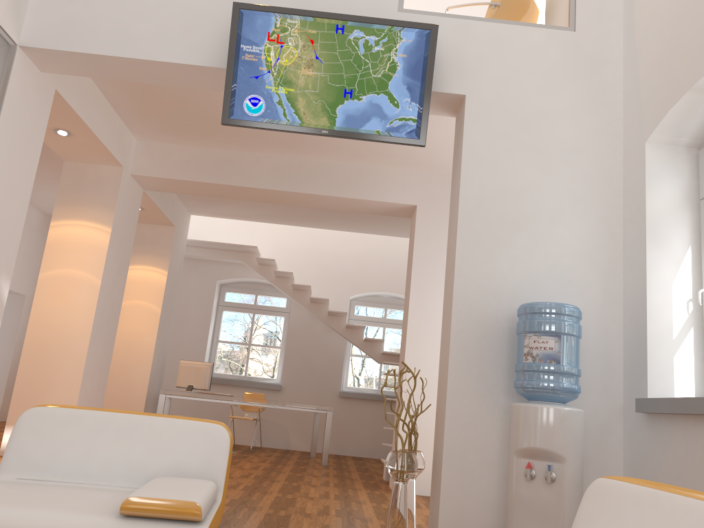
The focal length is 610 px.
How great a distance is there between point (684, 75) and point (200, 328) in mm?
8328

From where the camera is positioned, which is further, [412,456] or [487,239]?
[487,239]

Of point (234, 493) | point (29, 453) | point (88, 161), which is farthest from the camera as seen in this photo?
point (88, 161)

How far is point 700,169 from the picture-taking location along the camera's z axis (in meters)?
3.84

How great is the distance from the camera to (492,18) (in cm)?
446

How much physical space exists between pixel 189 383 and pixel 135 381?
696 mm

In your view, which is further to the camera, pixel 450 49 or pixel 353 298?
pixel 353 298

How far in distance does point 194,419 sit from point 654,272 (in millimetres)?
2827

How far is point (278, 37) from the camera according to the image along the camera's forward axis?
4100 millimetres

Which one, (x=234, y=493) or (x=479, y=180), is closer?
(x=479, y=180)

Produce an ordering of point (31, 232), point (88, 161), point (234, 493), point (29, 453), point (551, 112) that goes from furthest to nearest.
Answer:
point (31, 232)
point (88, 161)
point (234, 493)
point (551, 112)
point (29, 453)

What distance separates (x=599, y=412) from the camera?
3.84 m

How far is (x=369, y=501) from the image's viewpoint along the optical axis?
528 cm

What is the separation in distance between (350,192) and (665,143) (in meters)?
3.44

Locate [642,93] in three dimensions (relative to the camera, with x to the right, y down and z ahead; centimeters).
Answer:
(193, -113, 404)

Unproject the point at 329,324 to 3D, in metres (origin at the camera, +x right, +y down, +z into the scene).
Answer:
(-0.35, 0.96, 9.64)

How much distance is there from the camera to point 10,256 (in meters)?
4.44

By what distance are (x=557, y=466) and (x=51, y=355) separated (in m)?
4.86

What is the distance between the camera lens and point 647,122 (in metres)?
3.92

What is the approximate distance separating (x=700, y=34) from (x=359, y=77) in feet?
6.63

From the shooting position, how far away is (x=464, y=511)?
3.67 meters

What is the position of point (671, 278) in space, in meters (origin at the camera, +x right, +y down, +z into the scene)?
(1.95, 0.09, 3.73)

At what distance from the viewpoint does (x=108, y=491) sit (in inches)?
95.9
